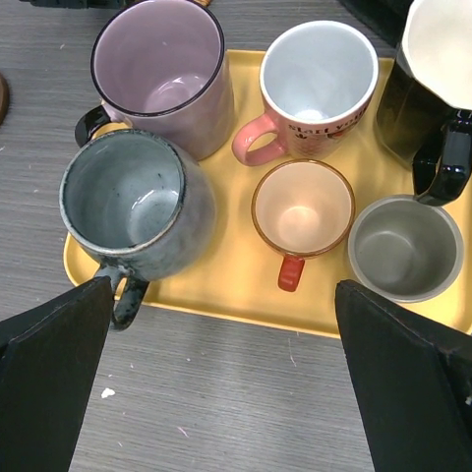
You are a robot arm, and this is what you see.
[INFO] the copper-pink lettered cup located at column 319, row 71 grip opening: 6.4cm
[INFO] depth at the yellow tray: 29.5cm
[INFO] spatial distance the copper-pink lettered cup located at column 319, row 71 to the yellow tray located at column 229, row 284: 16.5cm
